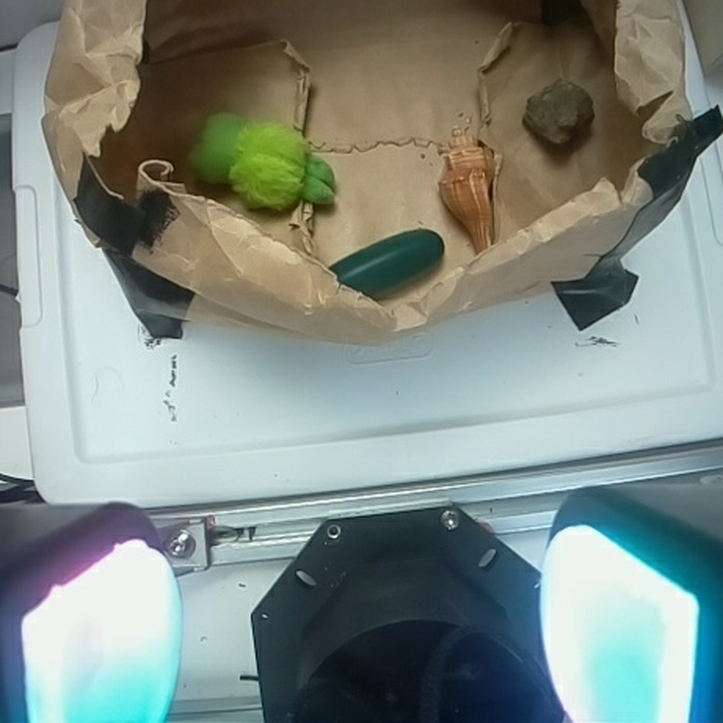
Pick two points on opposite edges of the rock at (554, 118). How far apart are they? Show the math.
True size ≈ 3.4 cm
Edges: (536, 137), (584, 90)
Apparent size = √((584 − 536)² + (137 − 90)²) = 67 px
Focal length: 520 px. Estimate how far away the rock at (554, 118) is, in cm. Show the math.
Distance = focal length × true size / apparent size = 520 × 3.4 / 67 = 26.4 cm
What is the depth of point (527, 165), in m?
0.289
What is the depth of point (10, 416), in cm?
30.6
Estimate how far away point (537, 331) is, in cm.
28.8
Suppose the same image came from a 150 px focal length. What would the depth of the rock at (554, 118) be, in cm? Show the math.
Distance = focal length × true size / apparent size = 150 × 3.4 / 67 = 7.6 cm
